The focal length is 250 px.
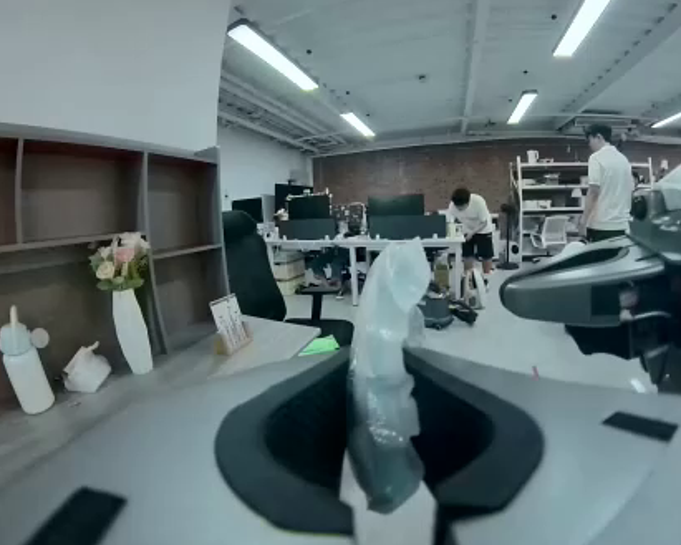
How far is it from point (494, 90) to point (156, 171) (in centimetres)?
432.0

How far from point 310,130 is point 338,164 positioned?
0.99m

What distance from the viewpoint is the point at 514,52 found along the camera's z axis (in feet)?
5.71

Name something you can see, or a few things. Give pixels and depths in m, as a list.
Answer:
- brick back wall [400,164]: 4.722 m

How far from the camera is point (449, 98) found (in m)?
3.15

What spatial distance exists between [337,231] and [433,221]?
3.668ft

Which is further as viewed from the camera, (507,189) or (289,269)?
(507,189)

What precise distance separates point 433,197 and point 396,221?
8.678ft

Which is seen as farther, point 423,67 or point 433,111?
point 433,111

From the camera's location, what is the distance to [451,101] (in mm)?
3265

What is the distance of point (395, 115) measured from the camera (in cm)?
395.0

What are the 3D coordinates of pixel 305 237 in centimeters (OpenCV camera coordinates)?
(-43.4, -42.2, 305.6)

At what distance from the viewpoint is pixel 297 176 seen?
196.29 inches

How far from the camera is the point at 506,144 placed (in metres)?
4.00

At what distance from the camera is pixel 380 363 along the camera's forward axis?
0.332ft

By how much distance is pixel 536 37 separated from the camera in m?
1.40

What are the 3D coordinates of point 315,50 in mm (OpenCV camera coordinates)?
(-334, -2422, 2089)

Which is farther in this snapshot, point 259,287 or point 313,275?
point 313,275
